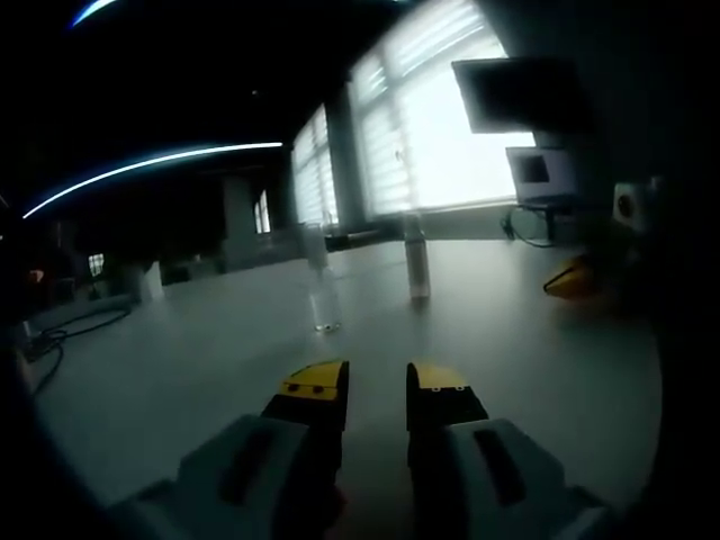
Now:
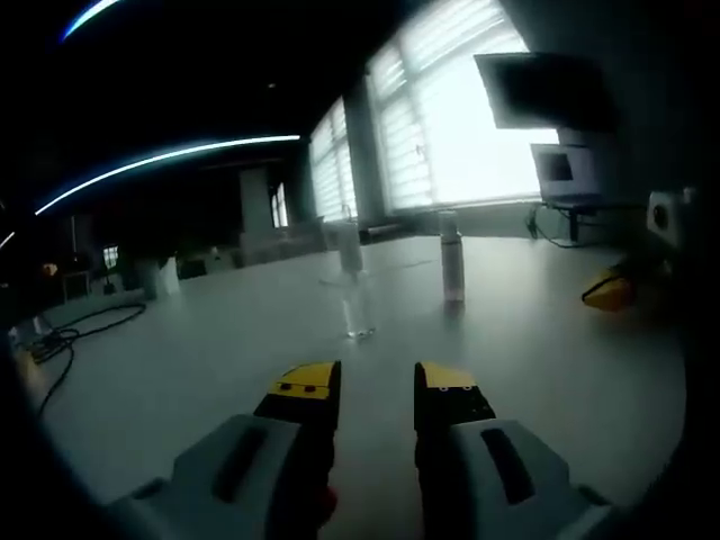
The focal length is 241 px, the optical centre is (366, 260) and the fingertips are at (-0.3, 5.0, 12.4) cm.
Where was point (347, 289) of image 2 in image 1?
[314, 285]
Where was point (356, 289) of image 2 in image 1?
[322, 285]
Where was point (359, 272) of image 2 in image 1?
[324, 269]
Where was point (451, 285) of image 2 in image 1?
[416, 282]
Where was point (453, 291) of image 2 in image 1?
[418, 288]
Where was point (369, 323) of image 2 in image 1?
[335, 317]
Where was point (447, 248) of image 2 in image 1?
[410, 246]
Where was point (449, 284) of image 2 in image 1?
[414, 281]
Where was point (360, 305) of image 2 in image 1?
[326, 300]
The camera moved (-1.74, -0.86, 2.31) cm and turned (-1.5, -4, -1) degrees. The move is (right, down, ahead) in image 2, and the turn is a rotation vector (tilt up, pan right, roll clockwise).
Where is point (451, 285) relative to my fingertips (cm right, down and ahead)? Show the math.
In image 1: (416, 282)
Lens distortion: too large to triangulate
Depth by eye ≈ 29.9 cm
Right of the camera ≈ 11.1 cm
Down from the camera ≈ 3.3 cm
From the fingertips = (right, down, depth) − fingertips = (11.1, 3.3, 29.9) − (-0.3, 5.0, 12.4) = (11.4, -1.7, 17.5) cm
If I closed now, would that point be between the fingertips? no
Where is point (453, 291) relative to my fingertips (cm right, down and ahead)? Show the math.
In image 1: (418, 288)
Lens distortion: too large to triangulate
Depth by eye ≈ 30.0 cm
Right of the camera ≈ 11.5 cm
Down from the camera ≈ 4.2 cm
From the fingertips = (right, down, depth) − fingertips = (11.5, 4.2, 30.0) − (-0.3, 5.0, 12.4) = (11.8, -0.8, 17.6) cm
If I closed now, would that point be between the fingertips? no
